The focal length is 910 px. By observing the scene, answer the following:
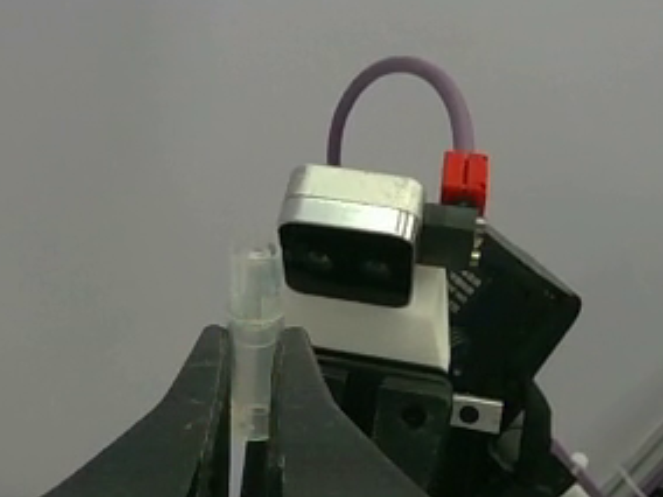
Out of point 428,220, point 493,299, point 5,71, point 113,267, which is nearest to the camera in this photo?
point 428,220

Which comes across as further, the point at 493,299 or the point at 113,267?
the point at 113,267

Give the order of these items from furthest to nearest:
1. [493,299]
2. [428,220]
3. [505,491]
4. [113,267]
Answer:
[113,267] > [505,491] > [493,299] > [428,220]

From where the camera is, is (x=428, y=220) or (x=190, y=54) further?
(x=190, y=54)

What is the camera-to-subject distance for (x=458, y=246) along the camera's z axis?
0.284 m

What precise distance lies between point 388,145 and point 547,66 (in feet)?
0.464

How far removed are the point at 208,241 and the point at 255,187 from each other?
60 millimetres

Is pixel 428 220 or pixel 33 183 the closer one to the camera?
pixel 428 220

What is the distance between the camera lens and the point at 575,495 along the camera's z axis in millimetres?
484

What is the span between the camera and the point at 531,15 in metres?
0.719

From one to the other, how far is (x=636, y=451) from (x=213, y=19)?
1.756 feet

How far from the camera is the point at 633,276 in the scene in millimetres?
791

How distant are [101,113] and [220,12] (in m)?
0.124

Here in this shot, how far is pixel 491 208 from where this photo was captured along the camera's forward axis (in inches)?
30.00

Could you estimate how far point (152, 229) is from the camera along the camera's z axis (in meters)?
0.749

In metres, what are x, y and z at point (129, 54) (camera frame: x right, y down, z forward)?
(-0.159, -0.152, 0.707)

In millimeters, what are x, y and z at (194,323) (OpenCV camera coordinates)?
(-117, 63, 776)

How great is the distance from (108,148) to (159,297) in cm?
13.3

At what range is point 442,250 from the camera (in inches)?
11.24

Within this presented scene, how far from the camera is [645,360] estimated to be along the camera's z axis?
2.672 feet

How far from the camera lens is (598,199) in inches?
30.23

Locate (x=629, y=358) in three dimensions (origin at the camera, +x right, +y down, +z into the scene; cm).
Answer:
(26.2, 9.7, 81.3)
